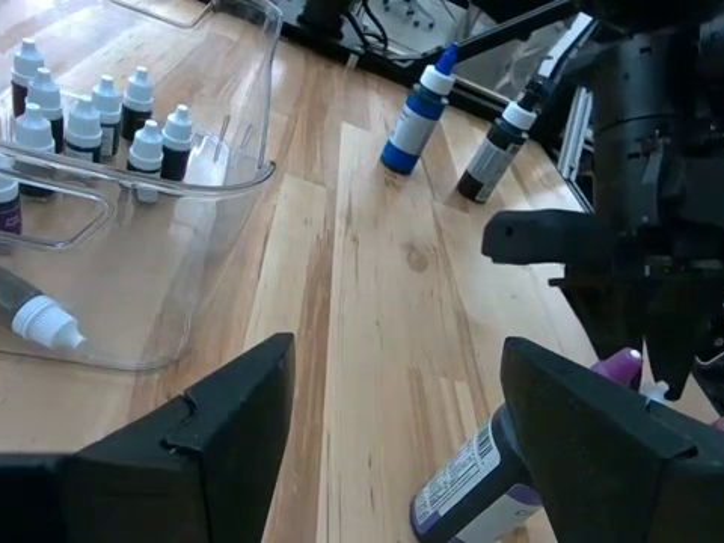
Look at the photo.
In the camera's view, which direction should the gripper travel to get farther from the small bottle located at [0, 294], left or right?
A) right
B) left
A)
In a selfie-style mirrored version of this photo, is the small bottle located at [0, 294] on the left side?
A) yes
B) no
B)
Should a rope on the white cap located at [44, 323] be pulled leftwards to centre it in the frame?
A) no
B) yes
A)
